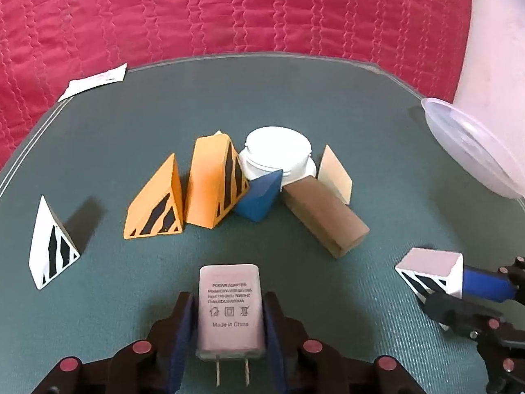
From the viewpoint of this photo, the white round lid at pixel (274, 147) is 0.176m away.
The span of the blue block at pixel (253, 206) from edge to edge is 0.019m.
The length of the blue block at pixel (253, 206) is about 0.034m.
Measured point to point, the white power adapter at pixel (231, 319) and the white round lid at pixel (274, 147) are 0.127m apart.
